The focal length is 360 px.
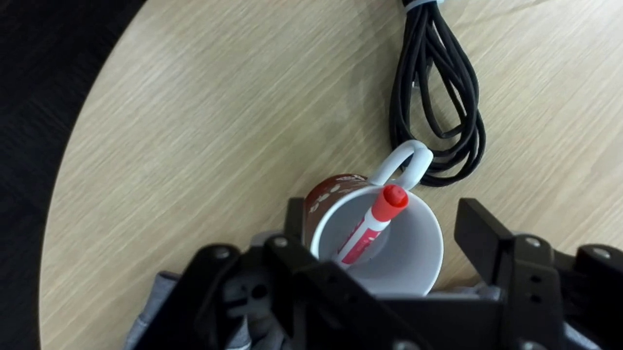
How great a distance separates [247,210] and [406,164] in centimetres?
14.6

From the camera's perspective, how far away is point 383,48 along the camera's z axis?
0.320 metres

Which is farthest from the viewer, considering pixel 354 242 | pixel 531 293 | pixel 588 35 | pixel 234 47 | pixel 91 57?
pixel 91 57

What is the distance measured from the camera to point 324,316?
8.5 cm

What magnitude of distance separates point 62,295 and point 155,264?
8.0 centimetres

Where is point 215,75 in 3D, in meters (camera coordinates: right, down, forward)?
(-0.083, -0.085, 0.302)

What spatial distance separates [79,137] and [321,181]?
204mm

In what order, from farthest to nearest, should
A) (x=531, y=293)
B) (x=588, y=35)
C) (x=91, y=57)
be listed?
1. (x=91, y=57)
2. (x=588, y=35)
3. (x=531, y=293)

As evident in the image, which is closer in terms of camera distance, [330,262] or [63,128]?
[330,262]

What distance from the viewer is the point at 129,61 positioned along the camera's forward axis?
0.959 feet

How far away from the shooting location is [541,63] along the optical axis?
0.339 meters

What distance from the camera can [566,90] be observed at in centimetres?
34.5

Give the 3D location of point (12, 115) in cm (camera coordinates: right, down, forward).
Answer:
(-81.8, -16.4, 97.0)

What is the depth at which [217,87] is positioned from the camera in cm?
30.3

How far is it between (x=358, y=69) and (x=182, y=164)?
175 mm

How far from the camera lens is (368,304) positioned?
0.277ft

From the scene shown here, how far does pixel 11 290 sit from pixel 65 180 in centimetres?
104.6

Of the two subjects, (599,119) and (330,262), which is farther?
(599,119)

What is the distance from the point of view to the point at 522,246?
4.66 inches

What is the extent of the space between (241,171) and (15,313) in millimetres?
1160

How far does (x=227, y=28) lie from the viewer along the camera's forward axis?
300mm

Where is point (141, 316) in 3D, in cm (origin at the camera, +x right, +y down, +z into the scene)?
(-14.5, 11.9, 30.2)

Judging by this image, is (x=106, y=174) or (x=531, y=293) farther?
(x=106, y=174)
